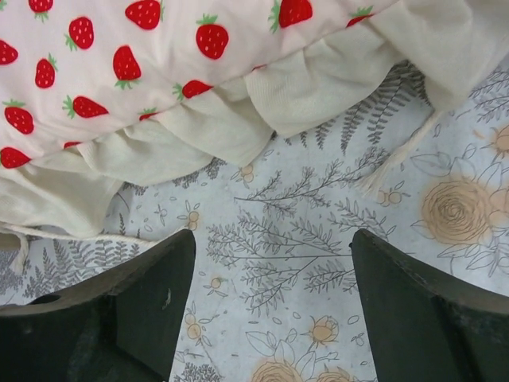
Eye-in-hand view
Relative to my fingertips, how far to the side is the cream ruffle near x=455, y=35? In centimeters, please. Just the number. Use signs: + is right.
8.2

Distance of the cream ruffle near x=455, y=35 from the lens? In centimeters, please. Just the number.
15.4

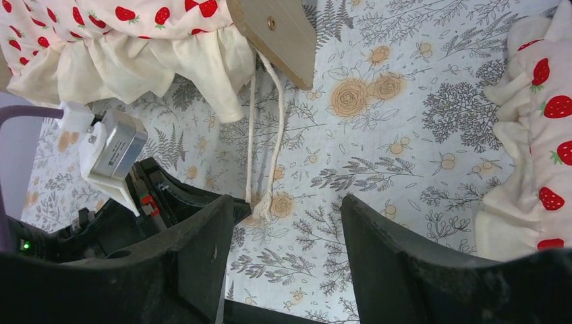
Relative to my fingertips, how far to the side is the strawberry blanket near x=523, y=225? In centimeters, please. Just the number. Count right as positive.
16.9

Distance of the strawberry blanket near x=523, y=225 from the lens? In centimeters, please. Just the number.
20.7

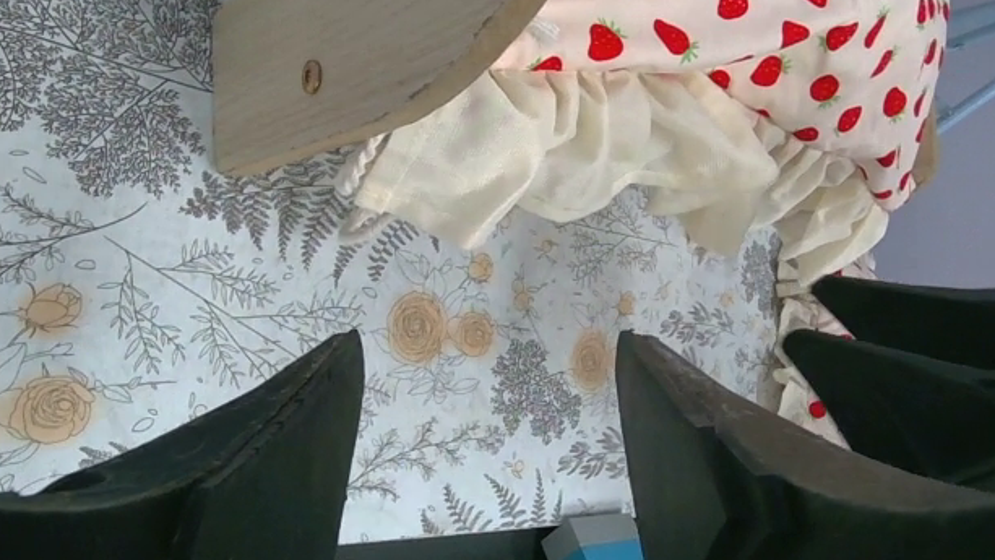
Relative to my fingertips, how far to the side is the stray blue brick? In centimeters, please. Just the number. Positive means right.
5.9

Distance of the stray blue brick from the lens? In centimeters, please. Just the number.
44.2

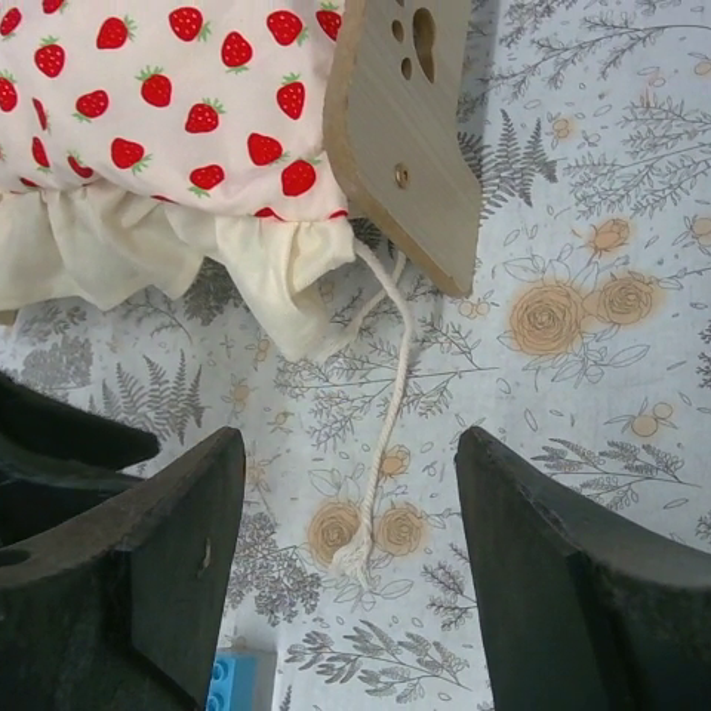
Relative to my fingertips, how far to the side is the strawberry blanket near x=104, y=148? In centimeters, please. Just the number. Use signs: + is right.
-12.1

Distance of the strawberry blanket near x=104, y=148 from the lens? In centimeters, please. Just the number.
31.1

